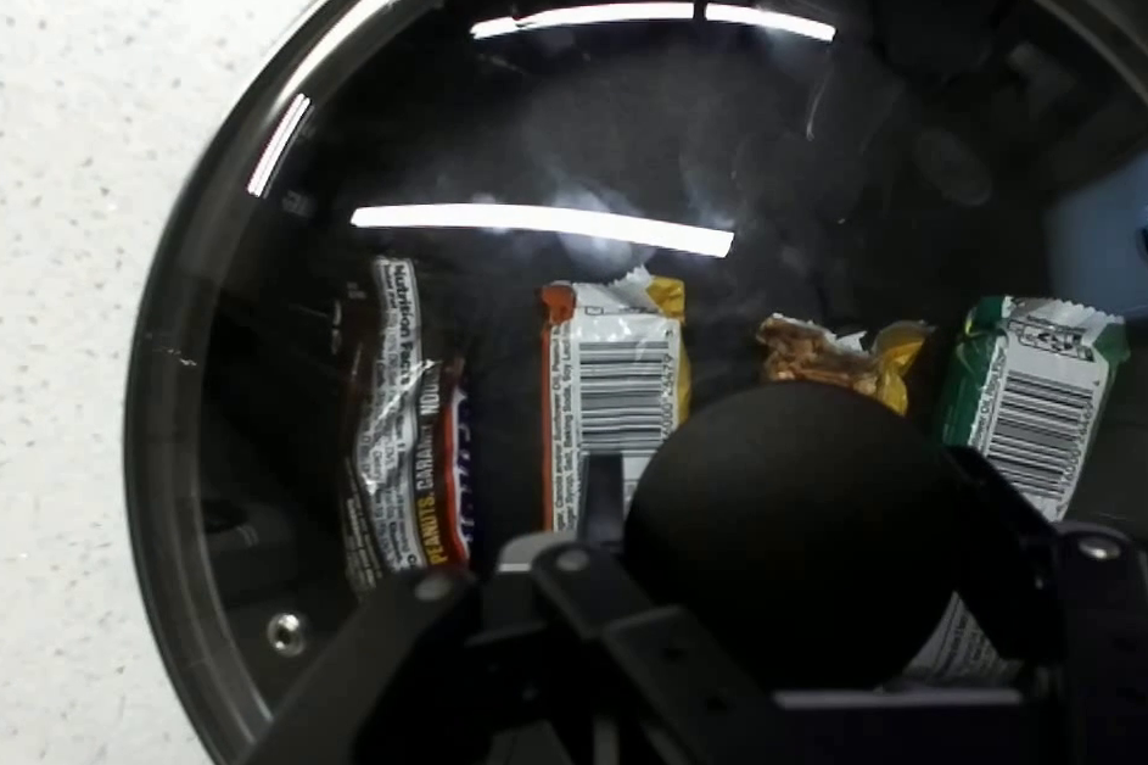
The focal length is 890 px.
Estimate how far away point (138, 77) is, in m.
0.251
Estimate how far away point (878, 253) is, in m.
0.261
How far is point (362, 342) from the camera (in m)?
0.238
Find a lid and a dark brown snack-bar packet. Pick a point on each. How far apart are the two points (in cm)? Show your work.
Lid: pixel (883, 150), depth ~ 25.5 cm
Dark brown snack-bar packet: pixel (407, 519), depth ~ 24.5 cm
Offset across the image ~ 17.0 cm
Depth offset = 25.5 - 24.5 = 1.0 cm
Distance = sqrt(offset across the image**2 + depth offset**2) = sqrt(17.0**2 + 1.0**2) = 17.0 cm
